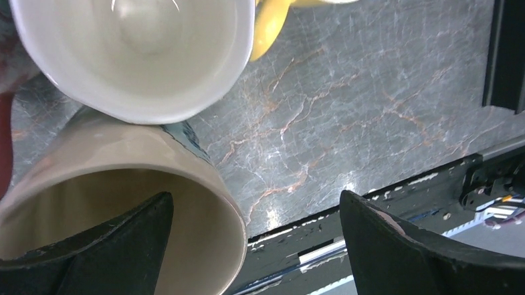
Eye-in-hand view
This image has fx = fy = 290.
Fingertips to the pink mug at (3,66): how far, in cm? Just the number.
12.2
What direction, left or right, puts the gripper in line with the tall cream mug at (144,58)?
left
What's the approach distance from the fingertips to the tall cream mug at (144,58), in cm? Just the number.
9.8
